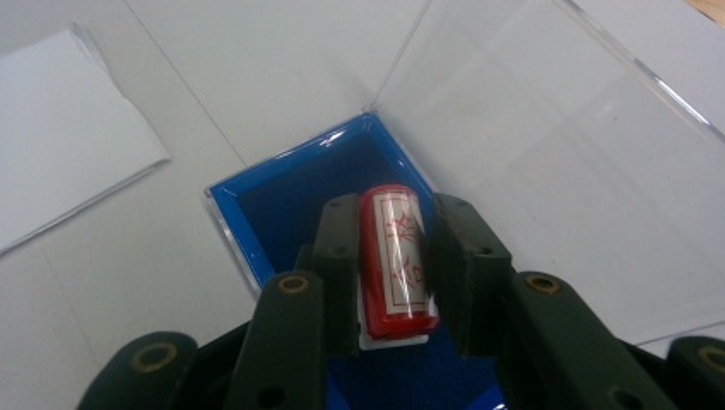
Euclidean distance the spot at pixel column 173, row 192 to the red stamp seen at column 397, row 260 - 12.4 centimetres
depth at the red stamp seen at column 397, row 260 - 9.6 centimetres
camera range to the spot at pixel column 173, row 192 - 17.2 centimetres
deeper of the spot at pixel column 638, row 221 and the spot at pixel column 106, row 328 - the spot at pixel column 638, row 221
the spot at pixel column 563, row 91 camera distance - 20.9 centimetres
